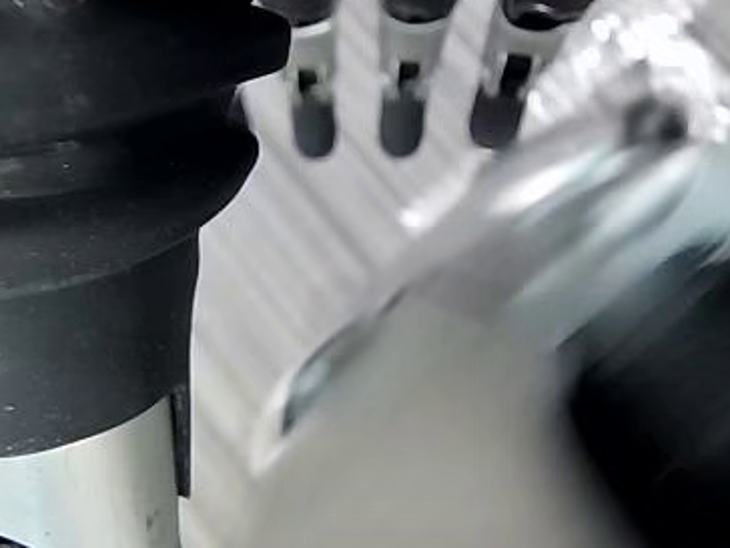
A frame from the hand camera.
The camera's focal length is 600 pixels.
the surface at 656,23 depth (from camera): 20.9 inches
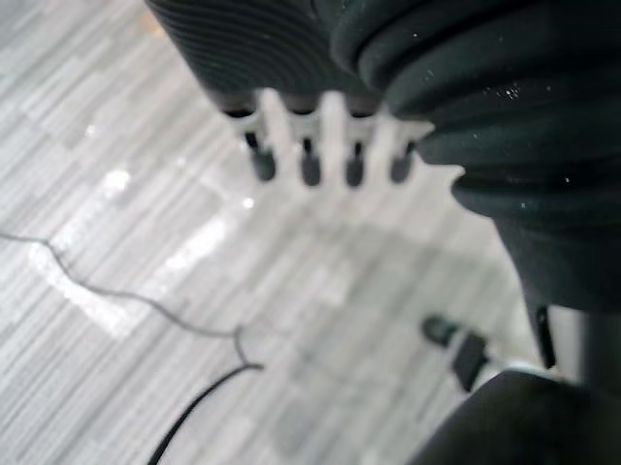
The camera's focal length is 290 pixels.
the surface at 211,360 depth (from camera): 21.8 inches
